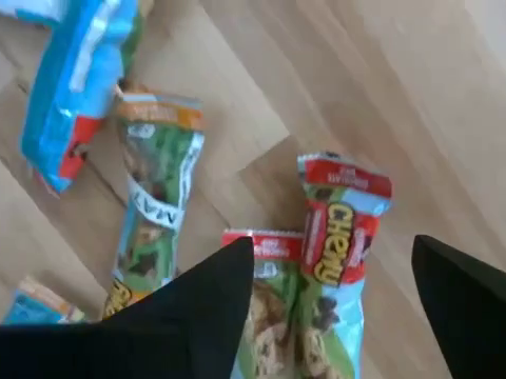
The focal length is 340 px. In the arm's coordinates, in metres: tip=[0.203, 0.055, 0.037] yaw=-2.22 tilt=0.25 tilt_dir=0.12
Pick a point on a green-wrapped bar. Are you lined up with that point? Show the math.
Green-wrapped bar: at (149, 227)
Spot straight below the gripper: (337, 223)
Error right in the picture ≈ -0.085 m
Error up in the picture ≈ -0.008 m
Picture right, in the arm's axes = (cos(yaw), sin(yaw)) = (cos(-2.22), sin(-2.22)) = (-0.605, -0.797)
Picture up, in the arm's axes = (-sin(yaw), cos(yaw)) = (0.797, -0.605)
Move = error right * picture right + error up * picture up = -0.085 * (-0.605, -0.797) + (-0.008) * (0.797, -0.605) = (0.045, 0.073) m
New position = tip + move = (0.203, 0.055) + (0.045, 0.073) = (0.248, 0.128) m
Length of the move = sqrt(0.045^2 + 0.073^2) = 0.086 m
Lined up (within 0.02 m)? 0.086 >= 0.02, so no
